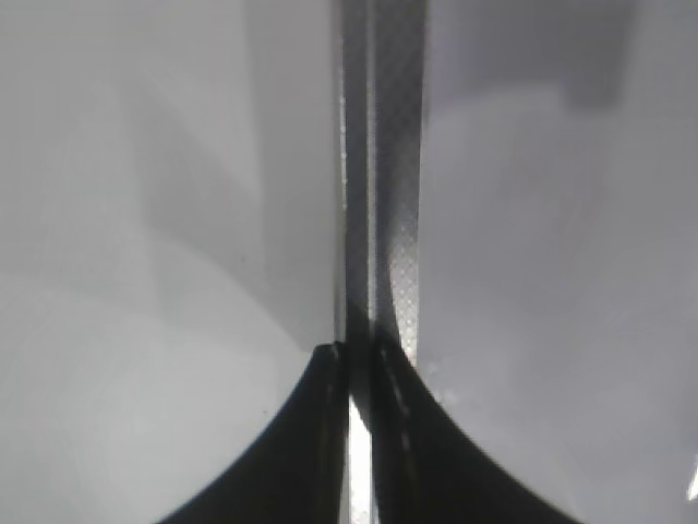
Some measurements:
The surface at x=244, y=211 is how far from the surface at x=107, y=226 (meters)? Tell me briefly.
Just about 0.027 m.

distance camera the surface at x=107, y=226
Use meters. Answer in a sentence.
That's 0.109 m.

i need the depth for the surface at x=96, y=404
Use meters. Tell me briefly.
Approximately 0.122 m.

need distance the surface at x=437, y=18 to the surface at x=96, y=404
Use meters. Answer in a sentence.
My estimate is 0.109 m.

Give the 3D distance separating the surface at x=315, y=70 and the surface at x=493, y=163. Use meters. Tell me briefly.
Around 0.039 m, point to point.

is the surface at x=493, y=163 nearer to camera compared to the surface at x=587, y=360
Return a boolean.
true

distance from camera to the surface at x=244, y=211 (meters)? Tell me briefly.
Close to 0.110 m.

